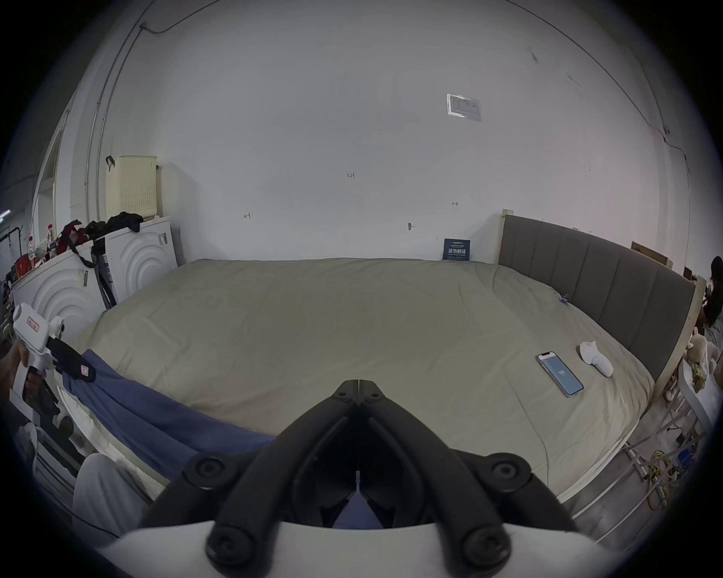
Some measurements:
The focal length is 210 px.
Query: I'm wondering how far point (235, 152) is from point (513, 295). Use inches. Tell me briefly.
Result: I get 63.9 inches.
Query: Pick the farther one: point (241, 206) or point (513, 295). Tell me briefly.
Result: Point (241, 206) is farther.
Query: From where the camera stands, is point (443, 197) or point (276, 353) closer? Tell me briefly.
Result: Point (276, 353) is the nearer one.
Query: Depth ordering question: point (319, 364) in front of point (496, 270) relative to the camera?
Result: yep
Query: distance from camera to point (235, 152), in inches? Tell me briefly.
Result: 38.6 inches or so.
